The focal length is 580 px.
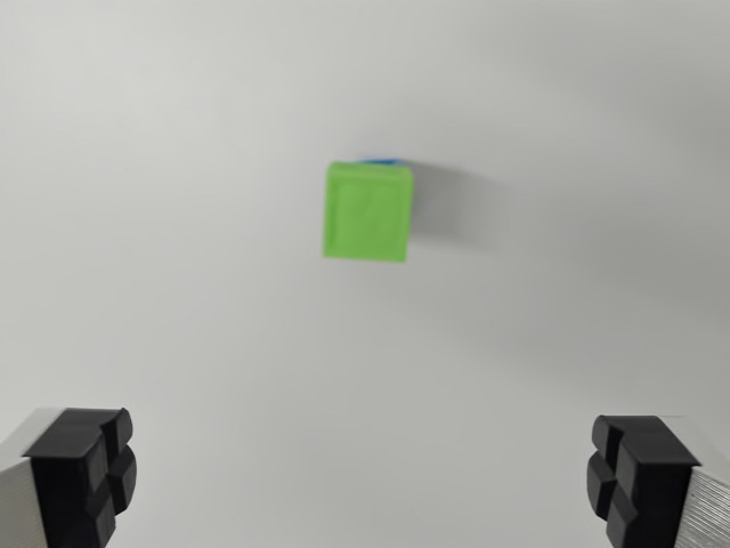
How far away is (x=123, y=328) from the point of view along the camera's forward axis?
1.609 ft

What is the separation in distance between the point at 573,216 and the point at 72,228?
402 mm

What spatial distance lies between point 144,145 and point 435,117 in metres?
0.226

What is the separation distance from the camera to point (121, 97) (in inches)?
17.32

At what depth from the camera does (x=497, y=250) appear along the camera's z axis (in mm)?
473

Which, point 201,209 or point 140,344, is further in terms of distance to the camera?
point 140,344

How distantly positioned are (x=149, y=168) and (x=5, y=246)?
0.452ft

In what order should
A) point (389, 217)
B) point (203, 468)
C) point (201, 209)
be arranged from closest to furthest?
point (389, 217) → point (201, 209) → point (203, 468)

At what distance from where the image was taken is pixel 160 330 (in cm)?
49.1

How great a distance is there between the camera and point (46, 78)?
436 millimetres

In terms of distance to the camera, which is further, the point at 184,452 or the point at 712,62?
the point at 184,452

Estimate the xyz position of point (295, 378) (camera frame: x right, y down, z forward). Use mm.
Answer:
(-68, 89, 503)

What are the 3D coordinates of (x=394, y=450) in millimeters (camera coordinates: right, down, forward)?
(18, 158, 523)

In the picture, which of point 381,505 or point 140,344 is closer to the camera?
point 140,344

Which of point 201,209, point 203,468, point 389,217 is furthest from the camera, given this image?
point 203,468

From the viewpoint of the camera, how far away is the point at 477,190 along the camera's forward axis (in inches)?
18.10

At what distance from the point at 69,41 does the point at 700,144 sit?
19.03 inches

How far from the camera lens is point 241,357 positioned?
0.498 metres

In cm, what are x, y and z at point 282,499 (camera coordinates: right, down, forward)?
(-8.5, 20.7, 53.7)

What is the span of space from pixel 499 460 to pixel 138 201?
382 mm

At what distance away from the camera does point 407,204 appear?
356 mm

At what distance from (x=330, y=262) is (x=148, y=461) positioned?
25.0 cm

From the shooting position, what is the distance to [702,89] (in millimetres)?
439
